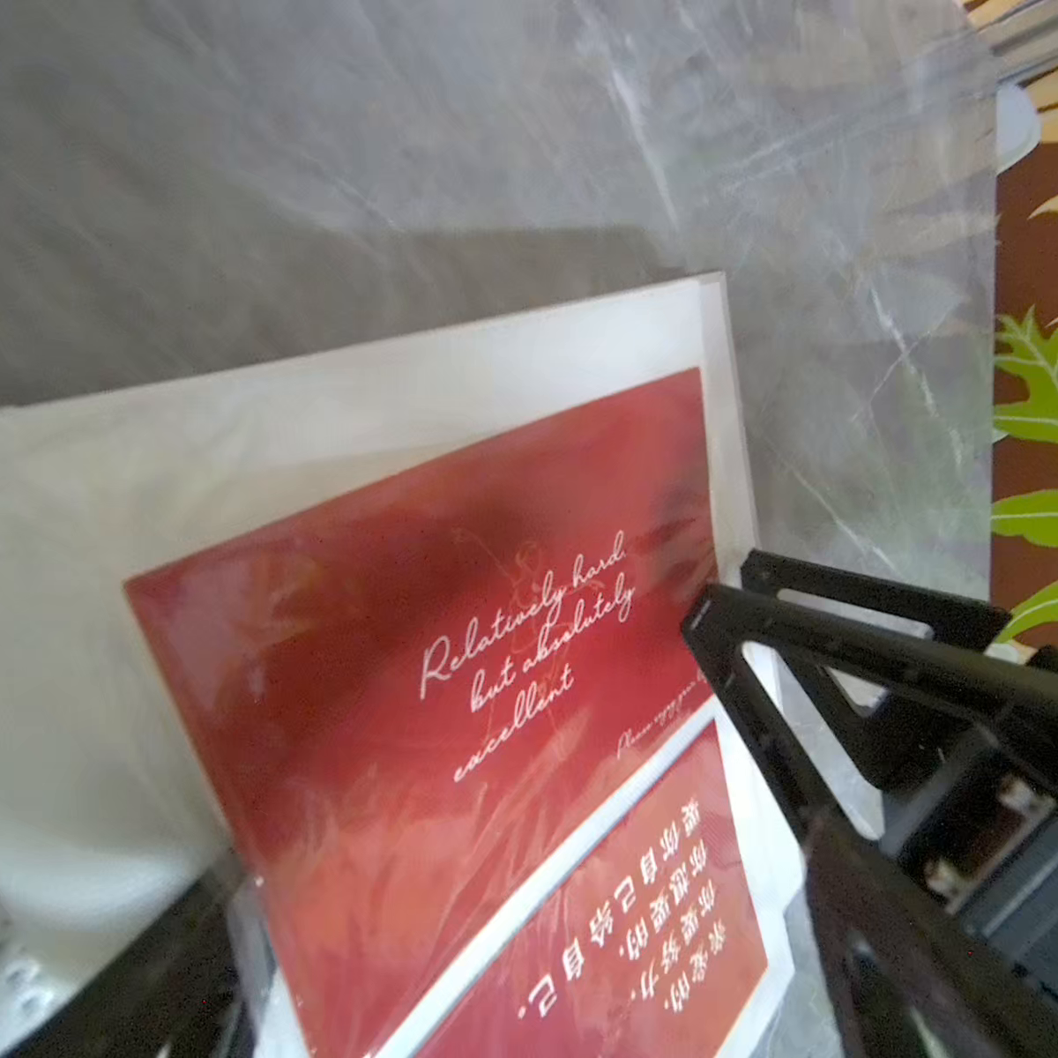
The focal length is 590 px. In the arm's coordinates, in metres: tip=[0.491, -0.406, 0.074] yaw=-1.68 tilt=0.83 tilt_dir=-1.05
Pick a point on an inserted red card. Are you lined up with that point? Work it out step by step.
Inserted red card: at (429, 670)
Spot straight below the gripper: (435, 786)
Error right in the image ≈ -0.002 m
Error up in the image ≈ 0.023 m
Image right, in the arm's axes = (cos(yaw), sin(yaw)) = (cos(-1.68), sin(-1.68)) = (-0.109, -0.994)
Image up, in the arm's axes = (-sin(yaw), cos(yaw)) = (0.994, -0.109)
Move = error right × image right + error up × image up = -0.002 × (-0.109, -0.994) + 0.023 × (0.994, -0.109) = (0.023, -0.001) m
New position = tip + move = (0.491, -0.406) + (0.023, -0.001) = (0.514, -0.407) m
Distance to move = √(0.023² + (-0.001)²) = 0.023 m
Lined up (within 0.02 m)? 0.023 ≥ 0.02, so no
